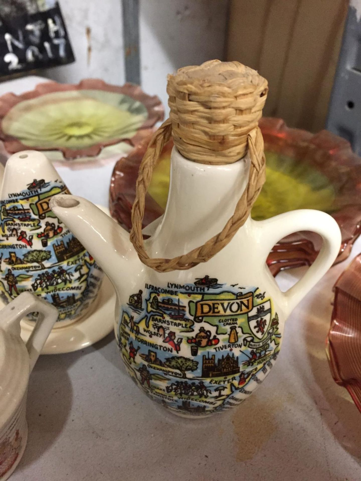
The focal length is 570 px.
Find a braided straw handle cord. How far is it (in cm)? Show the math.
Position in the image: (208, 139)
Edge pixels: (170, 270), (231, 63)
Apparent span = √((231 − 170)² + (270 − 63)²) = 216 px
Physical span ≈ 8.5 cm
Distance = focal length × physical span ÷ apparent span = 570 × 8.5 ÷ 216 = 22.4 cm
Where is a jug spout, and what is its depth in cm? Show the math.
Position in the image: (95, 233)
Edge pixels: (60, 195), (122, 266)
Apparent span = √((122 − 60)² + (266 − 195)²) = 94 px
Physical span ≈ 4.2 cm
Distance = focal length × physical span ÷ apparent span = 570 × 4.2 ÷ 94 = 25.5 cm
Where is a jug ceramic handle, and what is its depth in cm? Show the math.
Position in the image: (296, 225)
Edge pixels: (298, 210), (308, 291)
Apparent span = √((308 − 298)² + (291 − 210)²) = 82 px
Physical span ≈ 3.6 cm
Distance = focal length × physical span ÷ apparent span = 570 × 3.6 ÷ 82 = 25.0 cm
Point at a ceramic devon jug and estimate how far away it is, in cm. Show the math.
Position in the image: (202, 292)
Edge pixels: (192, 414), (214, 63)
Apparent span = √((214 − 192)² + (414 − 63)²) = 352 px
Physical span ≈ 15.5 cm
Distance = focal length × physical span ÷ apparent span = 570 × 15.5 ÷ 352 = 25.1 cm
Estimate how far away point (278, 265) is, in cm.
36.4
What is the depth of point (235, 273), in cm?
25.0
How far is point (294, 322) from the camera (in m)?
0.359
